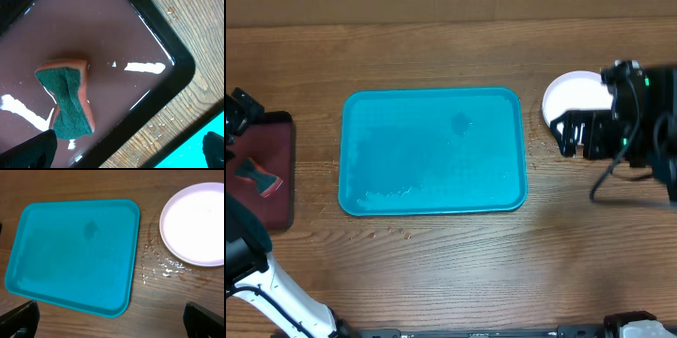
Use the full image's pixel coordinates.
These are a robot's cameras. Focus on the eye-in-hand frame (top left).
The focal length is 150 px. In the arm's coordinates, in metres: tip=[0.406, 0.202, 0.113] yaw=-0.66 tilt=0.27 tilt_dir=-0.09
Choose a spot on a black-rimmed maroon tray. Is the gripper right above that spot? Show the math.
Black-rimmed maroon tray: at (176, 56)
Where the gripper would land: (110, 84)
Error right in the image ≈ 0.086 m
Error up in the image ≈ 0.036 m
Image right, in the arm's axes = (cos(yaw), sin(yaw)) = (cos(-0.66), sin(-0.66)) = (0.790, -0.613)
Image up, in the arm's axes = (-sin(yaw), cos(yaw)) = (0.613, 0.790)
Move = error right × image right + error up × image up = 0.086 × (0.790, -0.613) + 0.036 × (0.613, 0.790) = (0.090, -0.024) m
Target = tip + move = (0.406, 0.202) + (0.090, -0.024) = (0.496, 0.178) m
Distance to move = √(0.090² + (-0.024)²) = 0.093 m
Lined up (within 0.02 m)? 0.093 ≥ 0.02, so no
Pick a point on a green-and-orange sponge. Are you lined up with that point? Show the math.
Green-and-orange sponge: at (66, 105)
Where the gripper would land: (110, 84)
Error right in the image ≈ -0.052 m
Error up in the image ≈ -0.013 m
Image right, in the arm's axes = (cos(yaw), sin(yaw)) = (cos(-0.66), sin(-0.66)) = (0.790, -0.613)
Image up, in the arm's axes = (-sin(yaw), cos(yaw)) = (0.613, 0.790)
Move = error right × image right + error up × image up = -0.052 × (0.790, -0.613) + (-0.013) × (0.613, 0.790) = (-0.049, 0.022) m
Target = tip + move = (0.406, 0.202) + (-0.049, 0.022) = (0.357, 0.224) m
Distance to move = √((-0.049)² + 0.022²) = 0.054 m
Lined up (within 0.02 m)? 0.054 ≥ 0.02, so no
